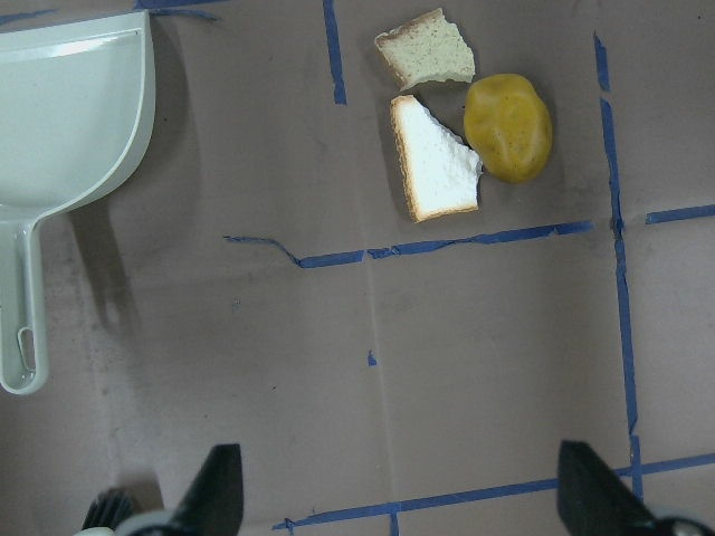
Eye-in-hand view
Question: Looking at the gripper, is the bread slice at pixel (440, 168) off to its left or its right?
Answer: Hmm, right.

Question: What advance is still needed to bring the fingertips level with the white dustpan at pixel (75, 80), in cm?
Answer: Approximately 30.4 centimeters.

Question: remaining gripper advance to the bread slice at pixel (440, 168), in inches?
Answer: The bread slice at pixel (440, 168) is 12.0 inches ahead.

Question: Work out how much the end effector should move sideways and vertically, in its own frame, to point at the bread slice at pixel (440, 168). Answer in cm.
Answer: To center the bread slice at pixel (440, 168) on the tool axis, the gripper moves 5.7 centimeters right and 11.1 centimeters up.

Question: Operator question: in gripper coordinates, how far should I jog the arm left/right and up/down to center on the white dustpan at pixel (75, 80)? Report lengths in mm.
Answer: Aligning the claw with the white dustpan at pixel (75, 80) in the gripper frame takes 256 millimeters left and 185 millimeters up.

